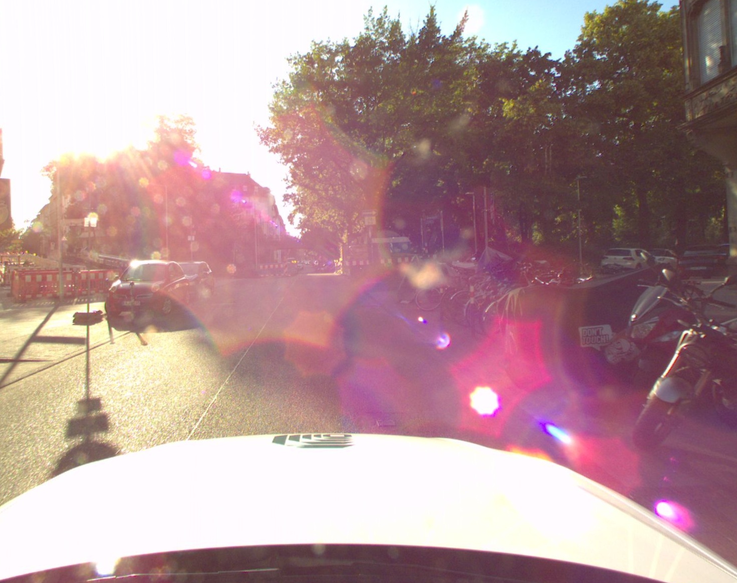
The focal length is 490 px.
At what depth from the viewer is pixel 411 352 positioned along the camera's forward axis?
7618mm

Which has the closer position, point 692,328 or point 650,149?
point 692,328

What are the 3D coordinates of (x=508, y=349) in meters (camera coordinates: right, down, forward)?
(1.49, 0.61, 5.68)

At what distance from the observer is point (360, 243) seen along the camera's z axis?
26017 mm

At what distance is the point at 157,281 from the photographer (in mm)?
13195

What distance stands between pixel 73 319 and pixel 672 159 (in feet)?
127

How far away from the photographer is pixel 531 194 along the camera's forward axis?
2899cm

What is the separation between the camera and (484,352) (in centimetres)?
760

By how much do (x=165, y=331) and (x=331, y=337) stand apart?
4.06 meters

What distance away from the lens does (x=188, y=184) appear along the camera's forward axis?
39.9 meters

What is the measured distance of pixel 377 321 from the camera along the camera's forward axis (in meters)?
11.0

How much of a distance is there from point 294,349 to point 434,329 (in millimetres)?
3212

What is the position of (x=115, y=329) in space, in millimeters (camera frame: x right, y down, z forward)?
(-5855, 872, 10590)

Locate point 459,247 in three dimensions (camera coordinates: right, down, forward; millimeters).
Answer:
(6340, -3236, 36559)

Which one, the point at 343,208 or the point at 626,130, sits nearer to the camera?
the point at 626,130

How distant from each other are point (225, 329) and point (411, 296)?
6035 mm

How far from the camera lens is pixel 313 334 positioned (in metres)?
9.29

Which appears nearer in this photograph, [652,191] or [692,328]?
[692,328]

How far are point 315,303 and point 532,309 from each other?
33.2 feet

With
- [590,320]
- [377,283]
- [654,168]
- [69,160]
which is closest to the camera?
[590,320]

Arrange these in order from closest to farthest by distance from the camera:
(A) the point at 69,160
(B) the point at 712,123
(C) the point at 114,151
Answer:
(B) the point at 712,123 → (A) the point at 69,160 → (C) the point at 114,151

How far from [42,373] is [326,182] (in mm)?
33894

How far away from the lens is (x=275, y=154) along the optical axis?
22.8 metres
